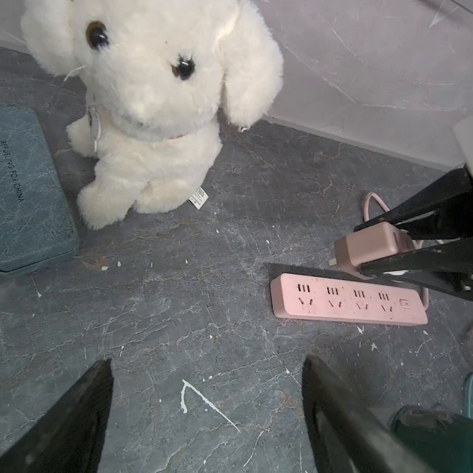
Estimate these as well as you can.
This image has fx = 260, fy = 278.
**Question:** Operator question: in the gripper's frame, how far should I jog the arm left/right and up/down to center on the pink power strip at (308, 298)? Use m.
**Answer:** Right by 0.118 m / down by 0.120 m

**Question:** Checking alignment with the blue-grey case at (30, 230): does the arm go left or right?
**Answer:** Left

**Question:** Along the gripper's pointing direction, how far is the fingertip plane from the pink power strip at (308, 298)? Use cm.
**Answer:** About 17.6 cm

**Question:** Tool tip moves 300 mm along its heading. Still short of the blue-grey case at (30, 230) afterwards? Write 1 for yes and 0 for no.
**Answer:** 0

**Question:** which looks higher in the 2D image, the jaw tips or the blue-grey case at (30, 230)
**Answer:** The blue-grey case at (30, 230)

